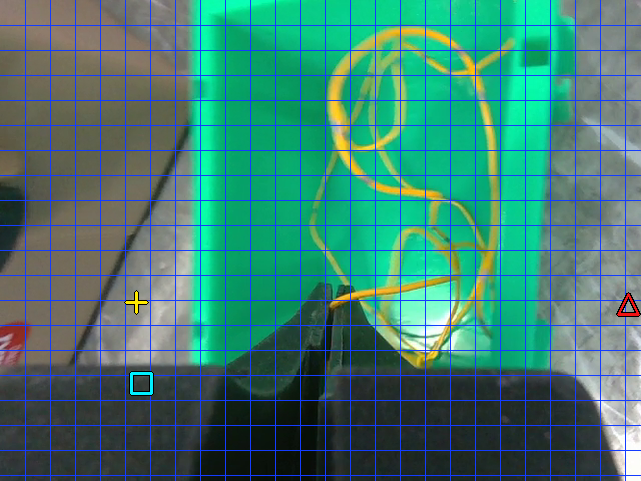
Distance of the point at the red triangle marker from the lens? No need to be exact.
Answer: Depth: 16 cm.
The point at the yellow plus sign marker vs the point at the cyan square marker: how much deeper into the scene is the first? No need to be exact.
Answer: The point at the yellow plus sign marker is 28 cm farther back.
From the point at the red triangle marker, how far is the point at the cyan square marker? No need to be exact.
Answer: Roughly 18 cm in a straight line.
